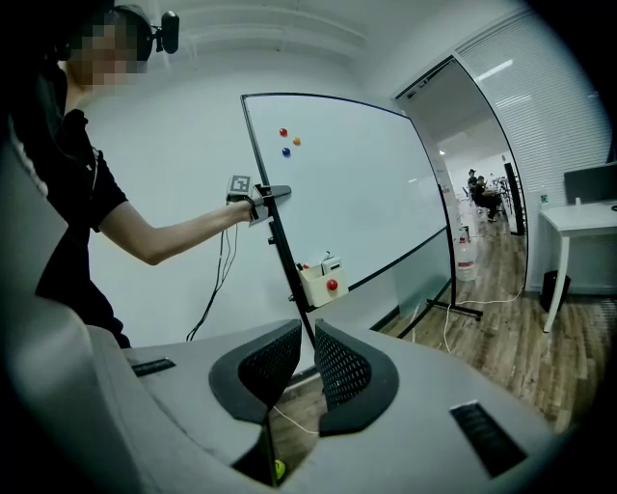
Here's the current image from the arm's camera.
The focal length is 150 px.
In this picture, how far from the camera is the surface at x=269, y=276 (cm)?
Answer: 88.5 cm
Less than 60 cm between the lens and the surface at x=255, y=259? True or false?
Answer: false
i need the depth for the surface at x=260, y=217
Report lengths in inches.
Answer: 17.0 in
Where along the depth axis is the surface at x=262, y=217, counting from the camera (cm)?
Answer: 43.5 cm
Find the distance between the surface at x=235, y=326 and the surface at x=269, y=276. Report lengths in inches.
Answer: 16.0 in
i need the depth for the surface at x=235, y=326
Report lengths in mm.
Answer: 815 mm
